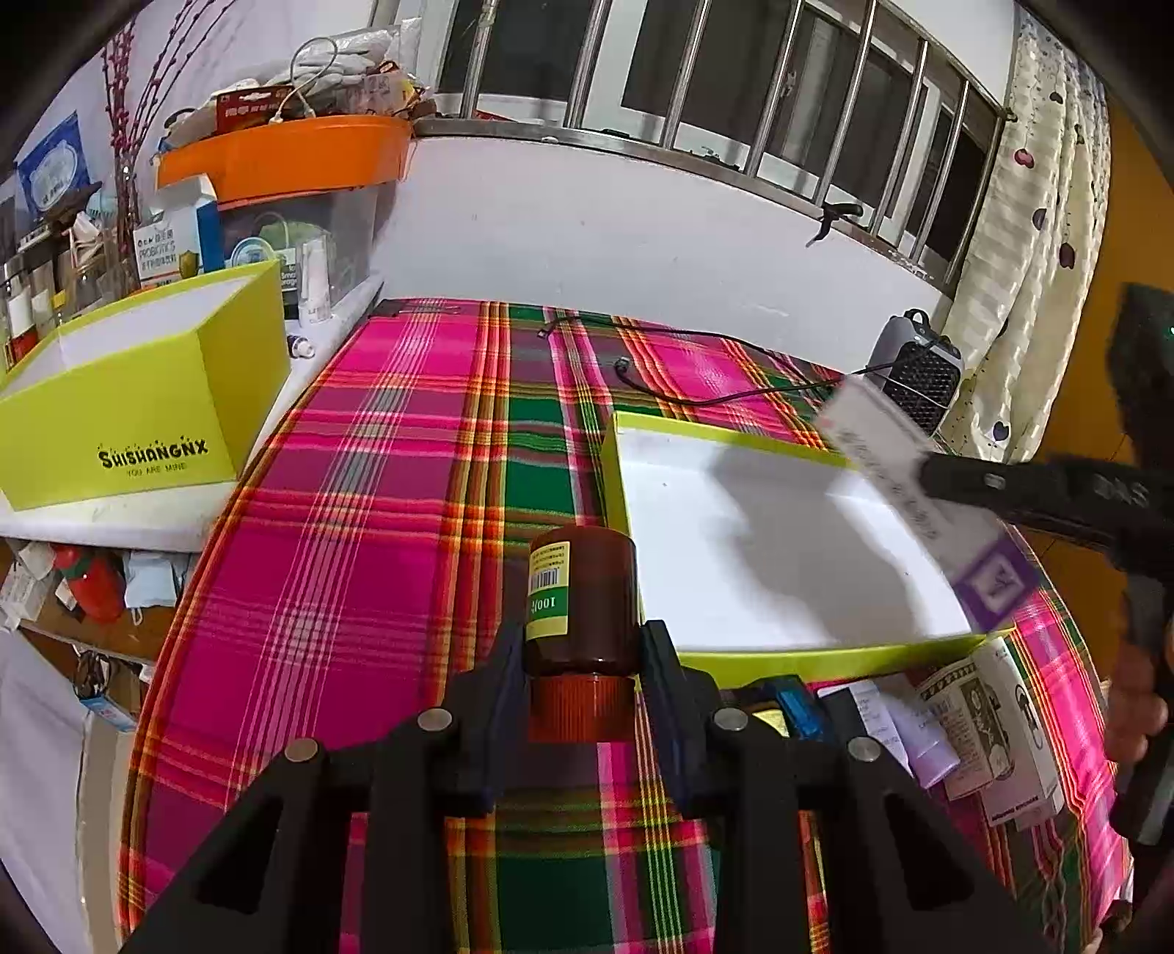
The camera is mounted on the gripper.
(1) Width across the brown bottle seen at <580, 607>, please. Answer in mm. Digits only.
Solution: 29
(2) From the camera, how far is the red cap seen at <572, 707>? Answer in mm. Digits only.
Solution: 104
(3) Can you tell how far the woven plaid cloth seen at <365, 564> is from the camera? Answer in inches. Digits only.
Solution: 7.4
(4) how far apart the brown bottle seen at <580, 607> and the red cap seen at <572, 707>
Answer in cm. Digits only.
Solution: 2.5
